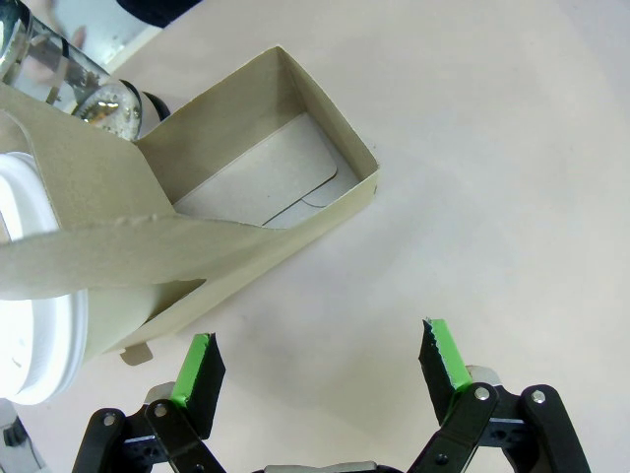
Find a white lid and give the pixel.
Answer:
[34, 325]

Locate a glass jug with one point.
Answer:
[55,74]

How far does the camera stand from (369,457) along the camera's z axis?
8.95 inches

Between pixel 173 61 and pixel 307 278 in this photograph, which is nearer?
pixel 307 278

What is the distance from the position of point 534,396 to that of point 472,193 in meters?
0.173

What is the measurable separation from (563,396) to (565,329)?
5.4 cm

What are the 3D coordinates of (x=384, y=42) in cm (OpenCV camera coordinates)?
(5.6, -16.0, 25.3)

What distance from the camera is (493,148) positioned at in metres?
0.233

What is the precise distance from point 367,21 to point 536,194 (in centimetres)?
19.3

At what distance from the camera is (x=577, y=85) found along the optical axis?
0.224 m

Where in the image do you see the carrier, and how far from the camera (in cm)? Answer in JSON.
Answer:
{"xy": [267, 196], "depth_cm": 25.5}

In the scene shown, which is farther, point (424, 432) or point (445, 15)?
point (445, 15)

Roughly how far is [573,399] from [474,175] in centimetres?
19.2

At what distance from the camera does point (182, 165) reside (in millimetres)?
230

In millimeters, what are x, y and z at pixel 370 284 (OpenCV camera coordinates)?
(38, 29, 239)

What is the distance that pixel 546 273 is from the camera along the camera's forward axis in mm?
219

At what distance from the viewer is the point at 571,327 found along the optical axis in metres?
0.212

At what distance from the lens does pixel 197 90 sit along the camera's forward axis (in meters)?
0.274

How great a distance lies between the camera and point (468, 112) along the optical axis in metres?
0.238
